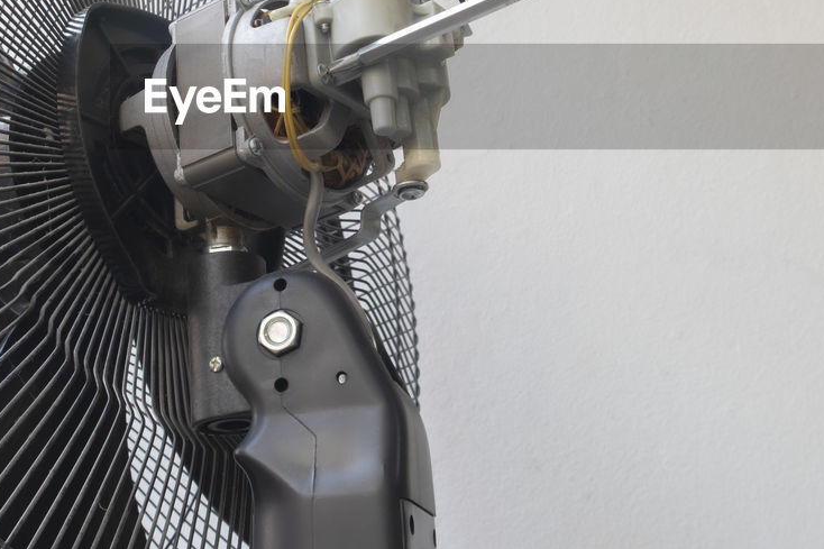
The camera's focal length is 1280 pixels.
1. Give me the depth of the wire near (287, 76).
The wire near (287, 76) sits about 0.421 meters away.
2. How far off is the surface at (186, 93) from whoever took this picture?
Roughly 0.459 meters from the viewpoint.
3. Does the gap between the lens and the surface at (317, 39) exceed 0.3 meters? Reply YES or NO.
YES
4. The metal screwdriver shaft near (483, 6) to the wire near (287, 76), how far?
Straight line: 0.069 meters.
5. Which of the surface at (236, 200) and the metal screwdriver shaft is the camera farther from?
My answer is the surface at (236, 200).
